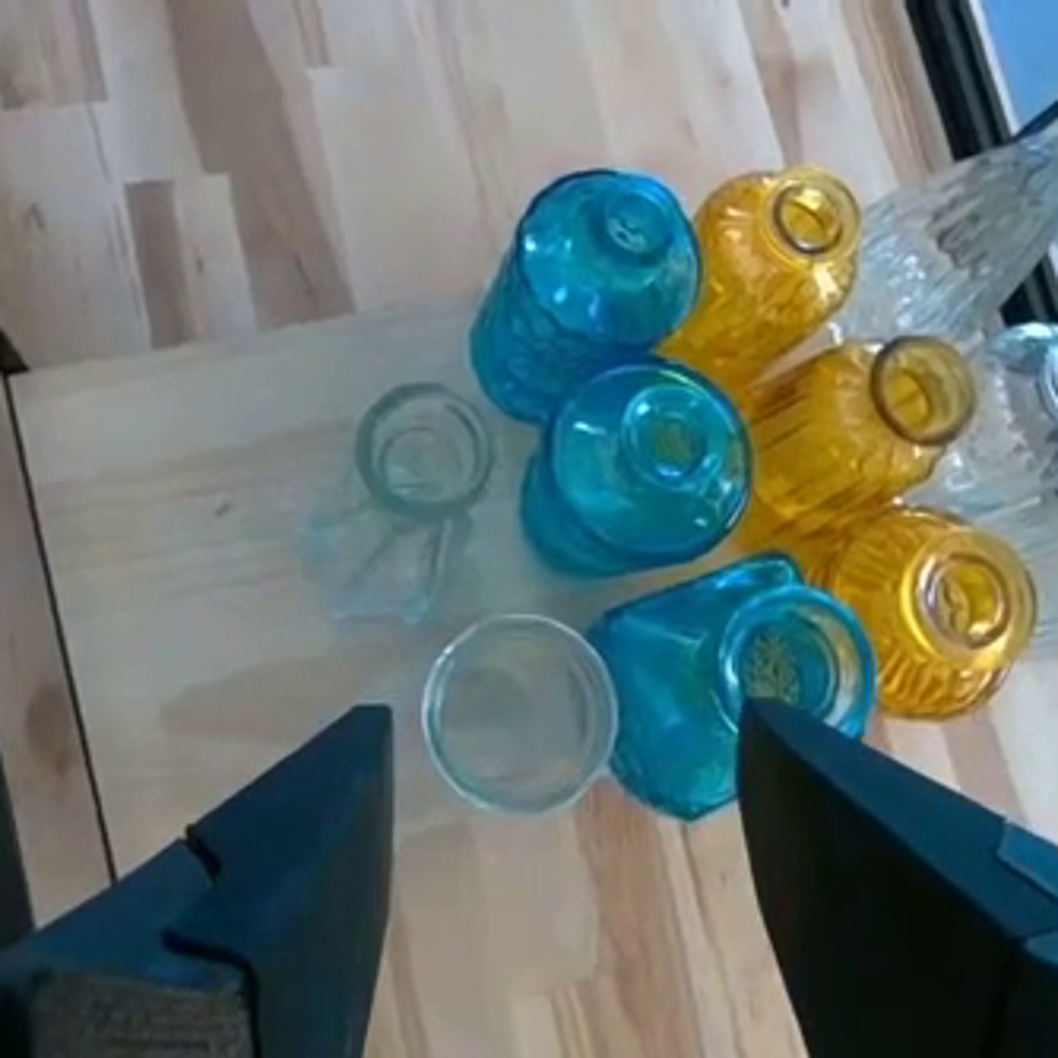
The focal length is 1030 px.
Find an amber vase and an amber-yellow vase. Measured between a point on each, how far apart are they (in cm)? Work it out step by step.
Amber vase: at (856, 422), depth ≈ 32.2 cm
Amber-yellow vase: at (920, 571), depth ≈ 32.0 cm
Offset in the image plane ≈ 5.0 cm
Depth offset = 32.2 − 32.0 = 0.2 cm
Distance = √(offset in the image plane² + depth offset²) = √(5.0² + 0.2²) = 5.0 cm
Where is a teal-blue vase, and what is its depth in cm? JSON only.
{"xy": [739, 635], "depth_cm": 27.2}
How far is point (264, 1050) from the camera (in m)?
0.062
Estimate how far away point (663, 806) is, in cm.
30.6
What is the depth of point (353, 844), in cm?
8.1
